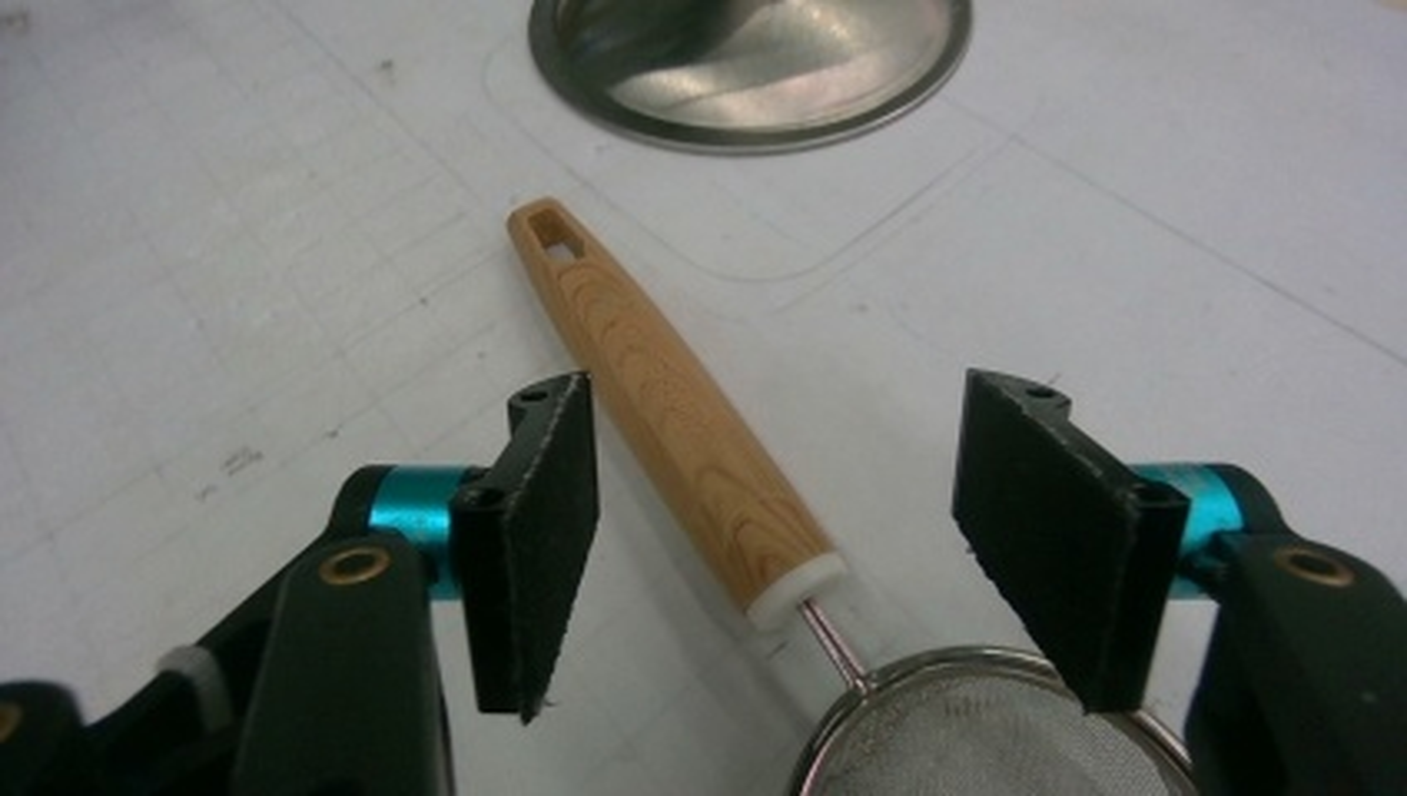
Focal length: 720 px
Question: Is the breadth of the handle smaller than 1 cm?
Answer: No.

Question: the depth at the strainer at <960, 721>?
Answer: Around 12.8 cm.

